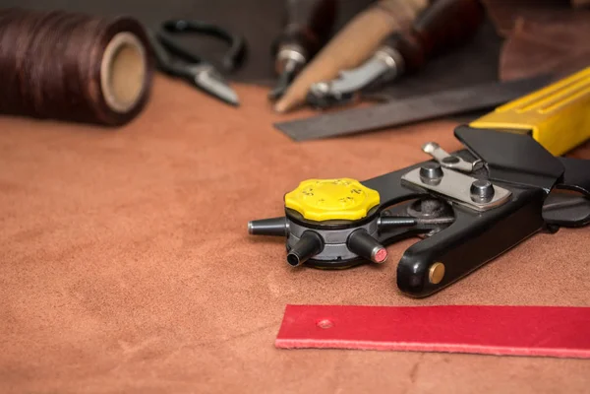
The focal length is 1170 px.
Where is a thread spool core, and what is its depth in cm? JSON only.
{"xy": [123, 72], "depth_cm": 49.1}
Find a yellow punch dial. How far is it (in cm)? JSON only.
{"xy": [331, 199], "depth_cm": 35.8}
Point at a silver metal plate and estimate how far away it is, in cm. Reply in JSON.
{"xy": [457, 188], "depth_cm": 36.2}
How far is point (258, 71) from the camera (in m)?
0.528
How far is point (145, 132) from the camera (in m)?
0.473
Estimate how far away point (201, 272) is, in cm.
37.0
